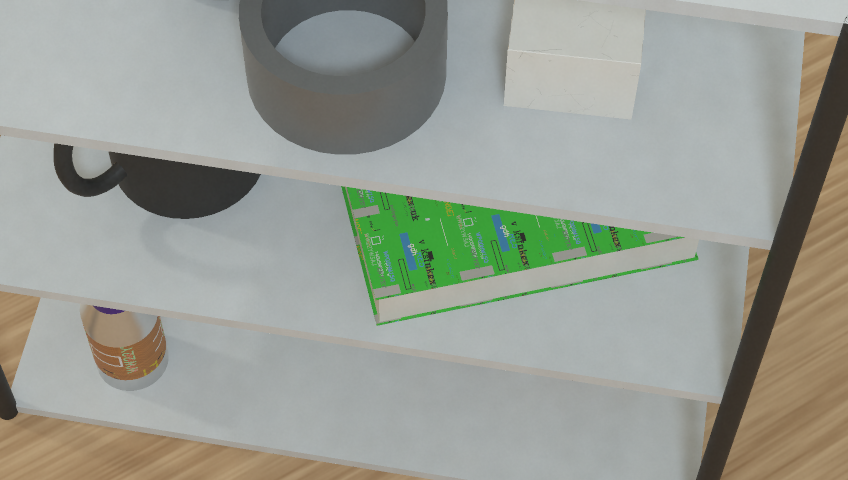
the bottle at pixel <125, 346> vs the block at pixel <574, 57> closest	the block
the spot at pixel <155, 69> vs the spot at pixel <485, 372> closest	the spot at pixel <155, 69>
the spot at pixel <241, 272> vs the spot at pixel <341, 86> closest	the spot at pixel <341, 86>
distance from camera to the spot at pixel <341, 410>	45.0 inches
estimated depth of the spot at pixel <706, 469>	40.8 inches
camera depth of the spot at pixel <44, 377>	45.4 inches
